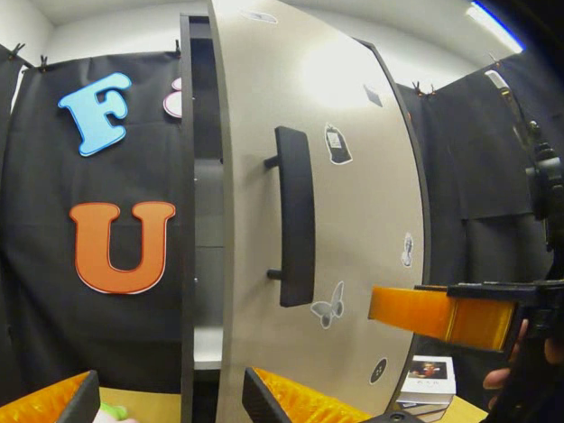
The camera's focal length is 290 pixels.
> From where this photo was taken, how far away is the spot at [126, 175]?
29.1 in
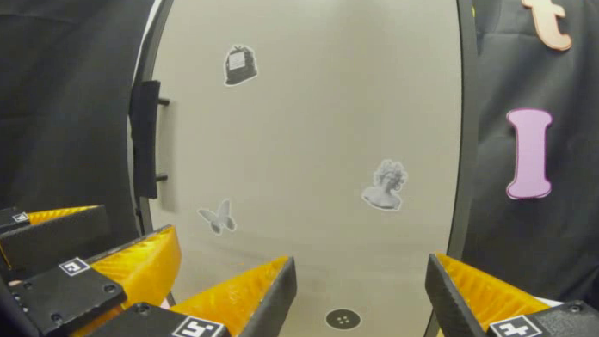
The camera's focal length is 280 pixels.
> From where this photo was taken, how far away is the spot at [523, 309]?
2.6 in
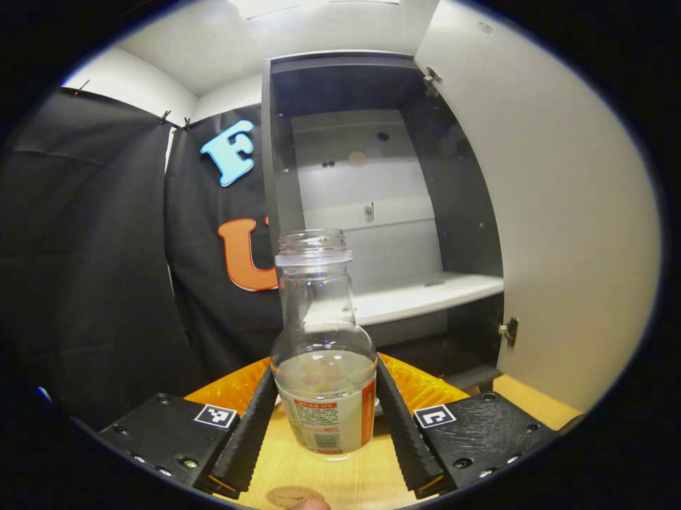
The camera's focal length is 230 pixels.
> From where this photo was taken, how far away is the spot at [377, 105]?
21.6 in
